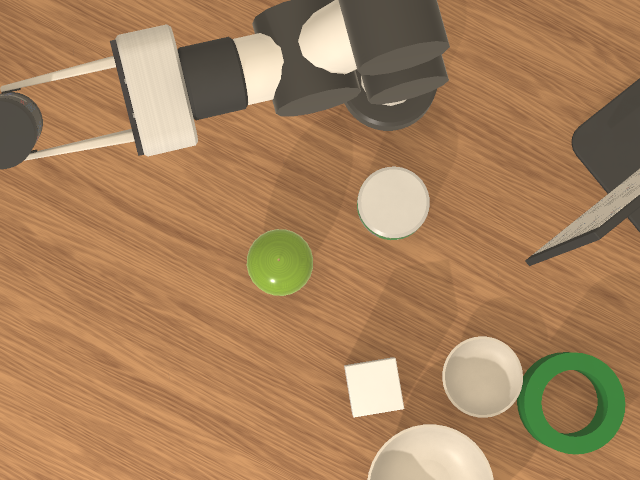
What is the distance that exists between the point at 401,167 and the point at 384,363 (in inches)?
9.16

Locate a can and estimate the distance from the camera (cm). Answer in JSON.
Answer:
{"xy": [393, 203], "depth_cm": 129.1}

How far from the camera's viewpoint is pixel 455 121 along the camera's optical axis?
4.383 feet

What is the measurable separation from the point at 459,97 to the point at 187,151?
0.34 metres

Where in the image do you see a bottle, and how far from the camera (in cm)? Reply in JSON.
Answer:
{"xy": [18, 128], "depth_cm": 96.5}

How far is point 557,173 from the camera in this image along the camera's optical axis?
1330 mm

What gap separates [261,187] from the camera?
1.33 m

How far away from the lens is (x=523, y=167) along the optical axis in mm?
1331

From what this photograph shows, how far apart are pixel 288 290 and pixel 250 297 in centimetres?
7.1

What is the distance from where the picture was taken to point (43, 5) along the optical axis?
1.35 m

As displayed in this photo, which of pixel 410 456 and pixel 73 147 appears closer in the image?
pixel 73 147

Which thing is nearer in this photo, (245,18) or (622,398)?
(622,398)

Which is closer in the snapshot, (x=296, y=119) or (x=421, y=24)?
(x=421, y=24)

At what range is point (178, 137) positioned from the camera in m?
1.09

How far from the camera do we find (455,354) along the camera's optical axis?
129.4 centimetres

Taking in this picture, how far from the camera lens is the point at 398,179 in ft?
4.25

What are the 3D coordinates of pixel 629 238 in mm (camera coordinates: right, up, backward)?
(372, 2, -1322)

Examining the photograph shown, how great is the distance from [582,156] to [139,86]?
0.55m

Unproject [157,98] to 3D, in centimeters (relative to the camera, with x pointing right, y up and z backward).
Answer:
(-15.9, 13.8, -107.5)
